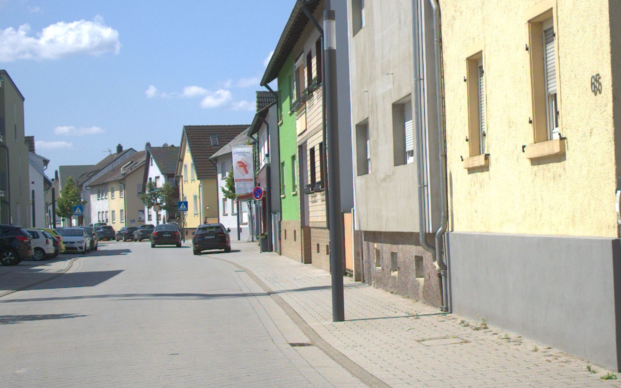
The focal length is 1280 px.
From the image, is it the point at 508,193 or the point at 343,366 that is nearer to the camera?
the point at 343,366

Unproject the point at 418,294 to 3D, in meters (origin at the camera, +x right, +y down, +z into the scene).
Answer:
(1.87, 1.73, 22.19)

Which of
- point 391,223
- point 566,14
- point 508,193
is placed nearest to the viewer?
point 566,14

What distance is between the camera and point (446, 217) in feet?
61.8

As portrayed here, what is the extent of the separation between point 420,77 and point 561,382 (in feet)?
31.9

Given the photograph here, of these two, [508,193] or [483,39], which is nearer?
[508,193]

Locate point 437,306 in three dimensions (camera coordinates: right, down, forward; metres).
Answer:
(2.01, 1.76, 20.23)

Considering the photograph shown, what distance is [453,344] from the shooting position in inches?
578

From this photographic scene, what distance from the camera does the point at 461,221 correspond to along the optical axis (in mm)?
18494

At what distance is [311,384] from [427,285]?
933 cm

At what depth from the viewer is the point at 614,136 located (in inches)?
455

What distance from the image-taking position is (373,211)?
26497 mm

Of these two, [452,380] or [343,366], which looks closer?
[452,380]

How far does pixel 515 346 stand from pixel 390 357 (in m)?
1.37

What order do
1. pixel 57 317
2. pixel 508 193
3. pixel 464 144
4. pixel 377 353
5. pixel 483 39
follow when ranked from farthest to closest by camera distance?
pixel 57 317 > pixel 464 144 > pixel 483 39 > pixel 508 193 > pixel 377 353

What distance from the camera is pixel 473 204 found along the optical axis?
17.6 m

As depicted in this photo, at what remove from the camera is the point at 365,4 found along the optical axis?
26933 mm

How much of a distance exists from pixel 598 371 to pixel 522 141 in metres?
4.06

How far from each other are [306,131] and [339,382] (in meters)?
32.9

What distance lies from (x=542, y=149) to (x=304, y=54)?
101 feet

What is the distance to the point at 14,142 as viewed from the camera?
7189cm

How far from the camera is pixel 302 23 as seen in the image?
120ft

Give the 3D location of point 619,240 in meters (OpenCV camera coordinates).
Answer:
(2.78, 0.42, 11.51)
